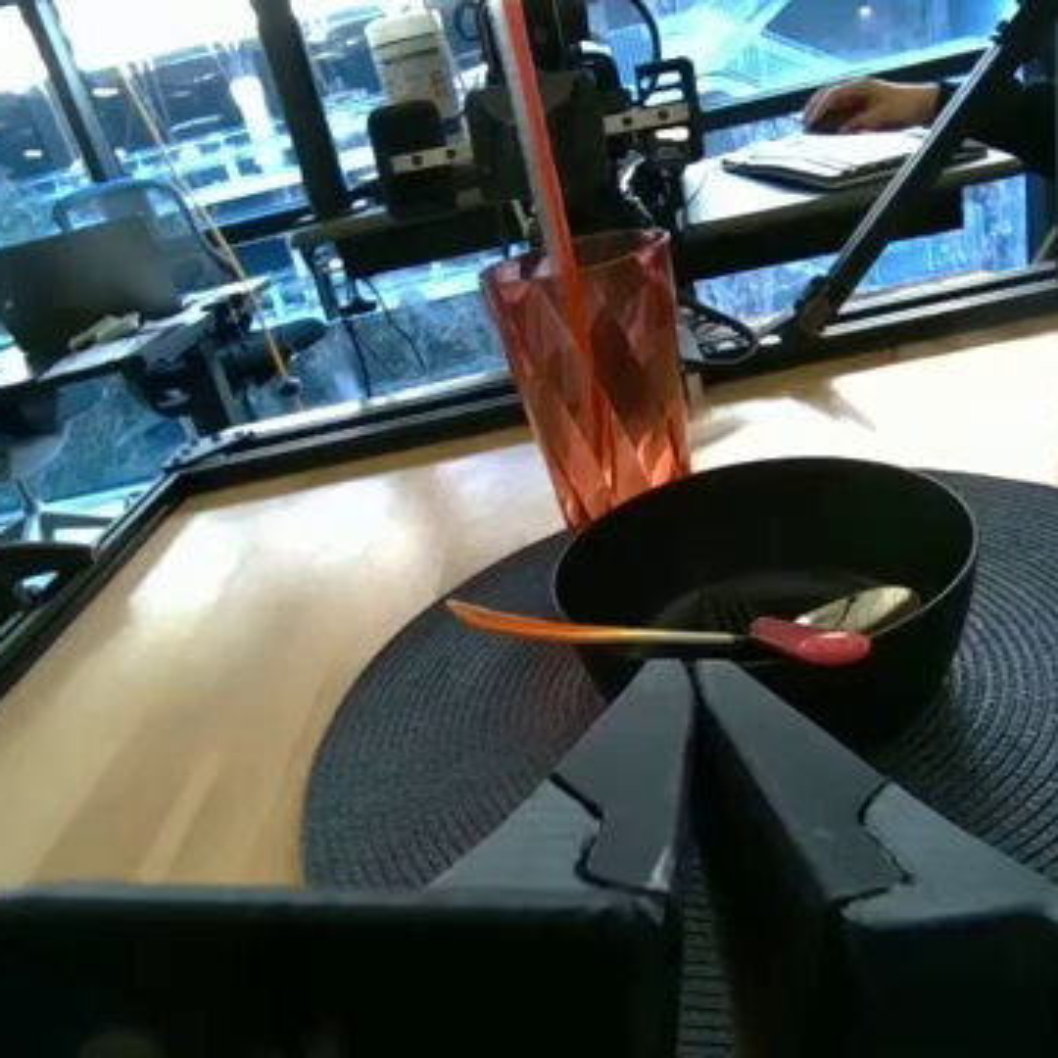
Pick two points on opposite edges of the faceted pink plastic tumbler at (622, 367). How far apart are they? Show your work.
Real size ≈ 7.4 cm
Edge pixels: (525, 400), (676, 350)
Apparent size = √((676 - 525)² + (400 - 350)²) = 159 px
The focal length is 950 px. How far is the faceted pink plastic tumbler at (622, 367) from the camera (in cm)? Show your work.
Distance from the camera = focal length · real size / apparent size = 950 · 7.4 / 159 = 44.2 cm
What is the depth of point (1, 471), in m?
3.040
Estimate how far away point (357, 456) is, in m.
0.756
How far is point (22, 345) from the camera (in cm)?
223.2
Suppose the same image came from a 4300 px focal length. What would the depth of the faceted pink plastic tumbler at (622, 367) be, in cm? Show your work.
Distance from the camera = focal length · real size / apparent size = 4300 · 7.4 / 159 = 200.1 cm
